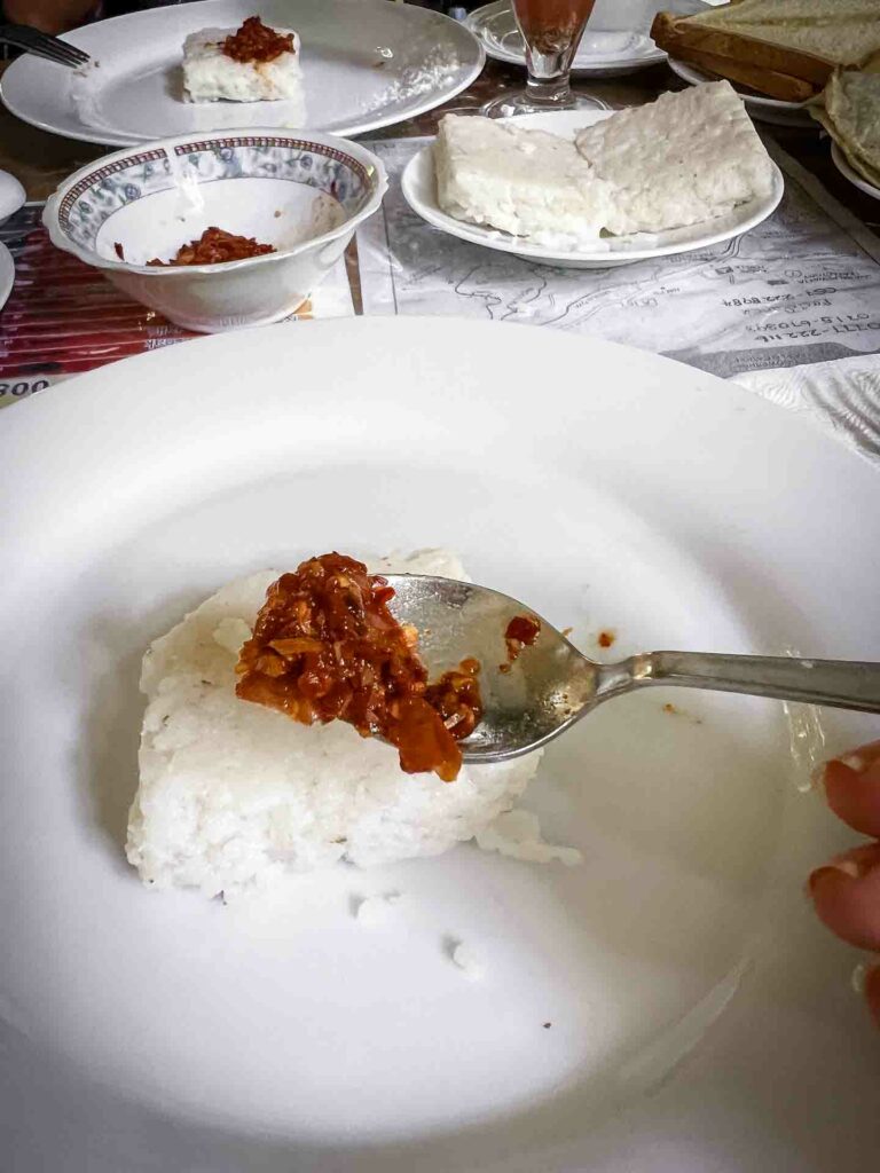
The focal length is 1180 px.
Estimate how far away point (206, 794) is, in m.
0.33
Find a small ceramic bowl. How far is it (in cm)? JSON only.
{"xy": [227, 198], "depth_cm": 51.1}
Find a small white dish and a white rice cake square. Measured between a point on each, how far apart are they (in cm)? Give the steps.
Small white dish: pixel (600, 248), depth ≈ 50.3 cm
White rice cake square: pixel (678, 158), depth ≈ 51.6 cm
Gap across the image ≈ 5.6 cm
Depth gap = 51.6 - 50.3 = 1.3 cm
Straight-line distance = √(gap across the image² + depth gap²) = √(5.6² + 1.3²) = 5.7 cm
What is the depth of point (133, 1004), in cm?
30.6
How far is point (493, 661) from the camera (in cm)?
36.0
